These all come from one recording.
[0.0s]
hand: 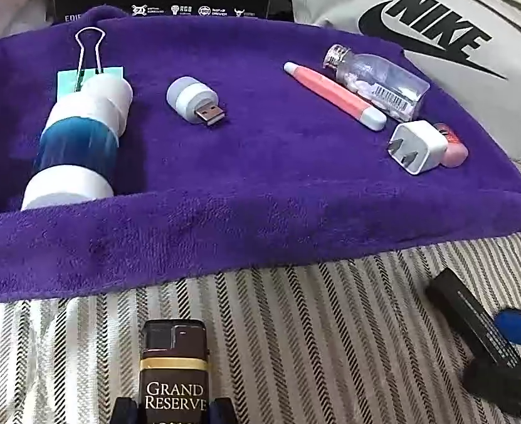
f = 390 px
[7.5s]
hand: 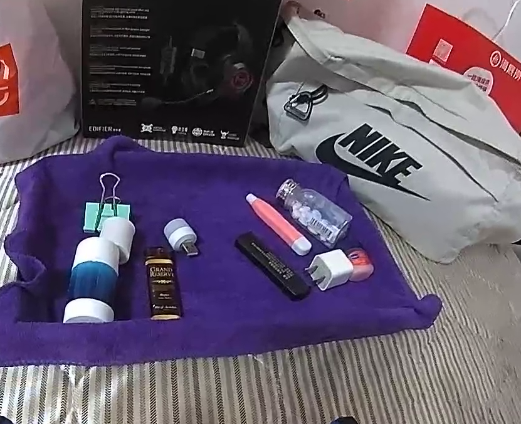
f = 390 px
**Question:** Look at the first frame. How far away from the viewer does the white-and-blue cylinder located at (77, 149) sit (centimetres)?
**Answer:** 13.5 cm, roughly.

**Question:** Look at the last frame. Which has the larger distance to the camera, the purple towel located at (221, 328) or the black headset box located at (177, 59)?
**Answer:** It's the black headset box.

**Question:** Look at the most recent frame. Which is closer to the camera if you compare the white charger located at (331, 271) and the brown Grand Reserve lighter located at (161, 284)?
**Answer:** The brown Grand Reserve lighter, by the look of it.

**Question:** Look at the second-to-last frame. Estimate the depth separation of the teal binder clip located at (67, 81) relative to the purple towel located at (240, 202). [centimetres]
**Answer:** Approximately 7.1 cm.

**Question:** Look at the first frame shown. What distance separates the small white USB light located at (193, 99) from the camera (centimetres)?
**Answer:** That's 20.3 cm.

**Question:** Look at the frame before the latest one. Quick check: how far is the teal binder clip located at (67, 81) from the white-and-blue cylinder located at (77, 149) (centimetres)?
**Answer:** Somewhere around 10.0 cm.

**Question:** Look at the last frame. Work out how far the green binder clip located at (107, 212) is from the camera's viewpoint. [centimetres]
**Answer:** That's 32.4 cm.

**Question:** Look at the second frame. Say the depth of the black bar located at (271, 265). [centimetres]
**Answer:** Approximately 33.5 cm.

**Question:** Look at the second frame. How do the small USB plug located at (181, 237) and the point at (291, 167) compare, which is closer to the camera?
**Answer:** The small USB plug located at (181, 237) is in front.

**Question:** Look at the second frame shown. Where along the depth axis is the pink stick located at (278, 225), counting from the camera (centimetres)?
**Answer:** That's 38.1 cm.

